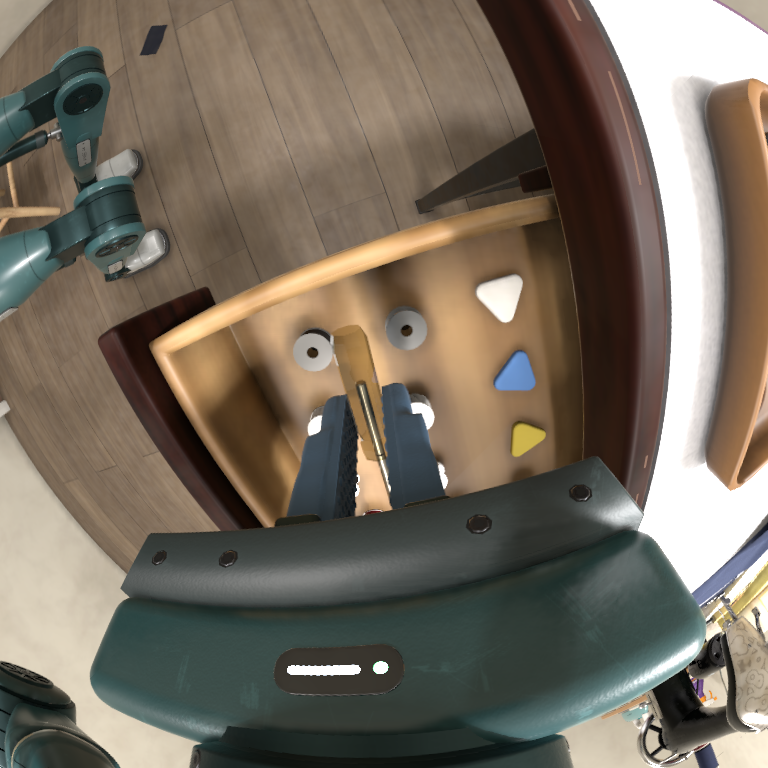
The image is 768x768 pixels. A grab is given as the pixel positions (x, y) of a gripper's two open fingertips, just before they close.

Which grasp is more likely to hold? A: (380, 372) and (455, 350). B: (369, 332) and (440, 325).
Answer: B

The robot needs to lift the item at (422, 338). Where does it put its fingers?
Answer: [[366, 341], [443, 312]]

